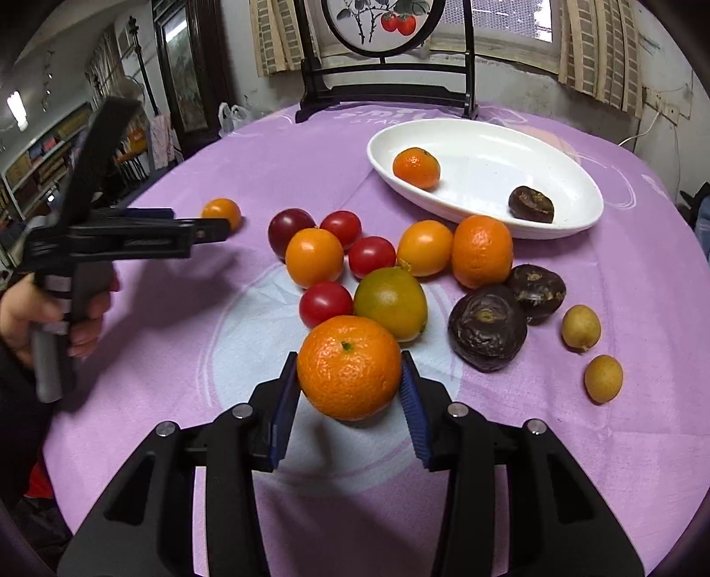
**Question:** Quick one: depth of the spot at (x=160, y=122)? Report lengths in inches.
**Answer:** approximately 49.5 in

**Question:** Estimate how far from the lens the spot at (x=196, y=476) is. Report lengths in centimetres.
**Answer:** approximately 10.4 cm

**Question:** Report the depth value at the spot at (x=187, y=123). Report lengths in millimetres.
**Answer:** approximately 1312 mm

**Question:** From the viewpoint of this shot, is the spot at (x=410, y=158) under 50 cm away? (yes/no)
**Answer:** yes

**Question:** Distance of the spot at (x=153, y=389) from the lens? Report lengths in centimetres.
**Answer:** approximately 14.2 cm

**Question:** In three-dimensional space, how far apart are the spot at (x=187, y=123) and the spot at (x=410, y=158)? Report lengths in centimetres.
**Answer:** approximately 186.6 cm

